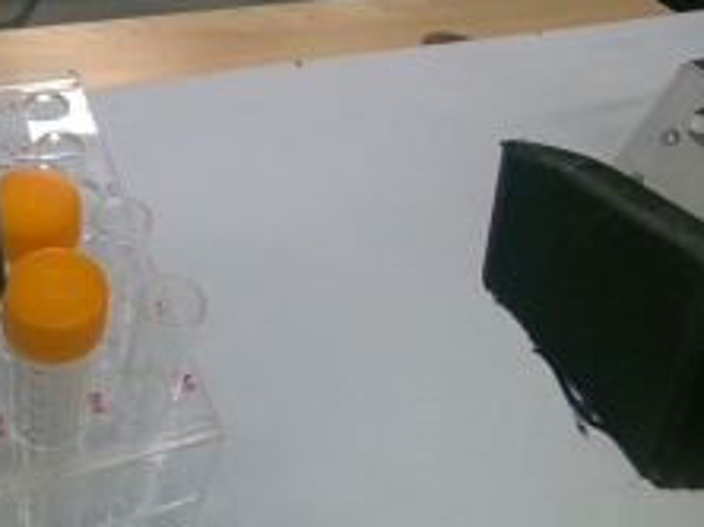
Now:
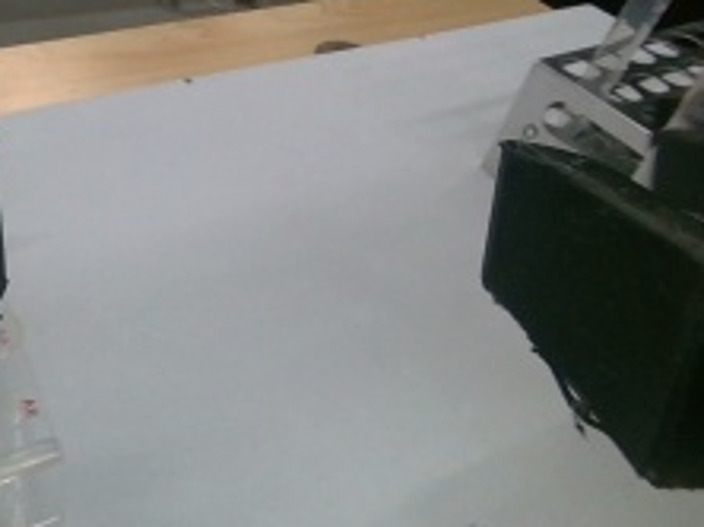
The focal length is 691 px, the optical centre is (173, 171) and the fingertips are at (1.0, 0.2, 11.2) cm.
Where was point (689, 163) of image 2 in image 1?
out of view
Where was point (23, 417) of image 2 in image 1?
[182, 392]
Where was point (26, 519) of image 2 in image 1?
[160, 497]
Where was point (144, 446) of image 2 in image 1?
[265, 431]
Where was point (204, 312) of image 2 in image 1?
[322, 300]
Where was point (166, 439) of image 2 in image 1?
[288, 426]
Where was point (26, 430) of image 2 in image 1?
[186, 405]
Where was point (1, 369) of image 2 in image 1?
[155, 342]
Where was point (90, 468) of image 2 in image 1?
[230, 448]
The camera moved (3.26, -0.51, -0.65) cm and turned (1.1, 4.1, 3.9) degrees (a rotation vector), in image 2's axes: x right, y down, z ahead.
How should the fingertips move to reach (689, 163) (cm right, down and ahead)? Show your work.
Same point in image 1: out of view, so can't triangulate
Depth ≈ 17.7 cm
Right of the camera ≈ 13.4 cm
Down from the camera ≈ -0.2 cm
Offset = (right, down, depth) - fingertips = (13.4, -0.2, 17.7) - (1.0, 0.2, 11.2) = (12.4, -0.4, 6.5) cm
Would the fingertips close on that exact spot? no
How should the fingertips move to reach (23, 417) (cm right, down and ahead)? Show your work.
Same point in image 1: (182, 392)
Lens distortion: small
Corrected for the turn = (182, 392) rotated by (-1.1, -4.1, -3.9) degrees = (148, 407)
Parallax in x = 148 - 23 = 125 px
Pixels from centre = 148 - 173 = -25 px
Depth = (focal length × move right - pixels from centre × move ahead) / parallax = (691 × 3.26 - (-25) × (-0.65)) / 125 = (2252.66 - 16.25) / 125 = 2236.41 / 125 = 17.9 cm
Right of the camera = (x - centre x) × depth / focal length = (23 - 173) × 17.9 / 691 = -3.9 cm
Down from the camera = (y - centre y) × depth / focal length = (417 - 171) × 17.9 / 691 = 6.4 cm
Offset = (right, down, depth) - fingertips = (-3.9, 6.4, 17.9) - (1.0, 0.2, 11.2) = (-4.9, 6.2, 6.7) cm
Would the fingertips close on that exact spot? no
